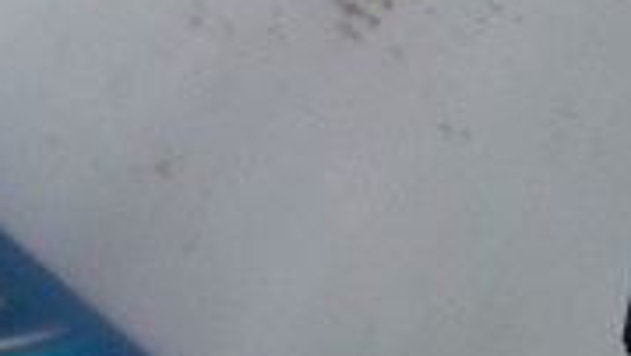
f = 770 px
Input: Now find how far the spot at (178, 347) is from the spot at (396, 276). I need it in cm. A rough figure will do. Number only.
Output: 11
Input: Now find how far the spot at (153, 216) is from the spot at (12, 96). I need it in cm. A rough figure will do. Number only.
Output: 10
Input: Now find how far the spot at (502, 100) is from the spot at (438, 61). I need it in cm. A rough figure will do. Number only.
Output: 4
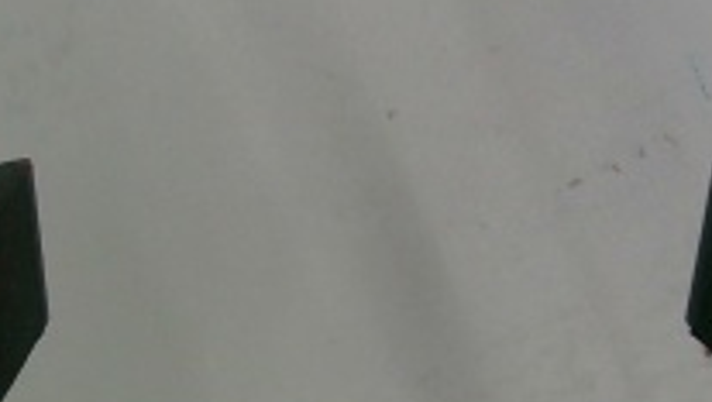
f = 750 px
Input: Now find how far the spot at (187, 70) is from the spot at (173, 135). I need it in cm. A rough figure will do. Number only.
Output: 2
Input: Now find how far the spot at (235, 338) is from the spot at (283, 300). I need it in cm. A rough figure will do. Number only.
Output: 2
Input: Now find how far the spot at (531, 252) is from the spot at (228, 163). I need it in cm. A rough figure will do. Number only.
Output: 9
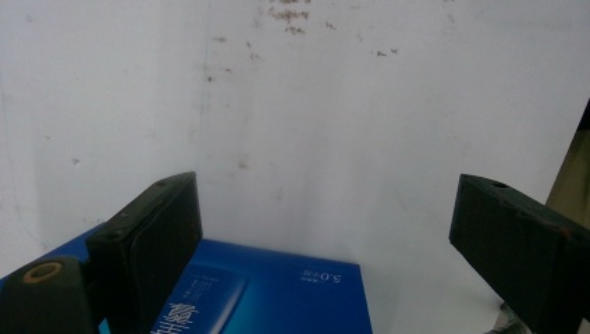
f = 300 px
Input: Now find how far the spot at (237, 114) is from the spot at (185, 317). I need it in cm. A rough figure will do. Number only.
Output: 15
Input: Now find how far the spot at (86, 114) is from the spot at (315, 59). I need it in cm. A rough figure will do. Number only.
Output: 20
Input: Now find how far the spot at (237, 198) is from the spot at (397, 71). I need it in cm. A rough figure will do. Number only.
Output: 17
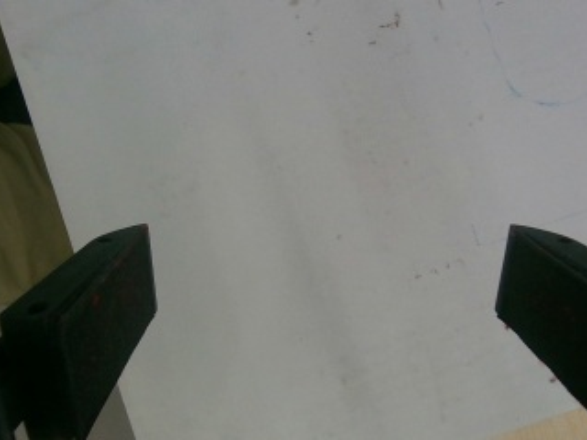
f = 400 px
Input: Now find how far the spot at (241, 417) is from the spot at (208, 252). I need it in cm. A rough figure will do. Number only.
Output: 11
Input: Now find how far the spot at (558, 281) is from the spot at (26, 182). I need it in cm. A rough figure will do. Number only.
Output: 40
Input: Now find how far the spot at (261, 319) is from the spot at (485, 59). I need it in cm. A rough figure will do. Number only.
Output: 22
